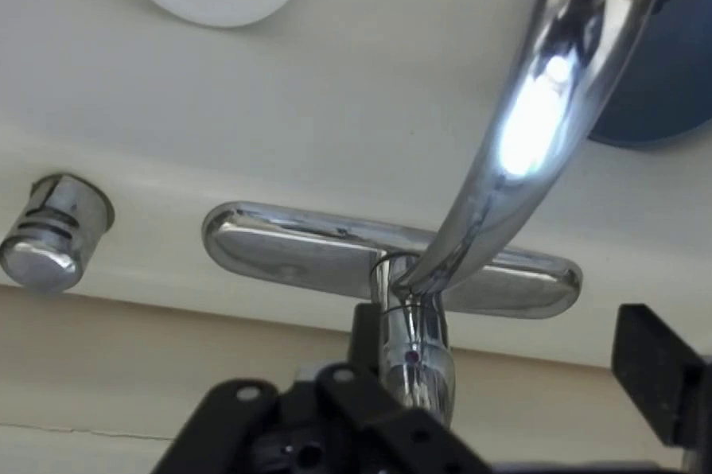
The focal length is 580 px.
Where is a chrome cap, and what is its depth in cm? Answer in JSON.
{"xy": [57, 231], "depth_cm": 30.6}
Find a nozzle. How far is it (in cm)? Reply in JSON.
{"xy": [529, 140], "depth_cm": 16.2}
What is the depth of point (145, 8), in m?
0.407
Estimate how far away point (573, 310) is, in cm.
41.8
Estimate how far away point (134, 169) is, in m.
0.336
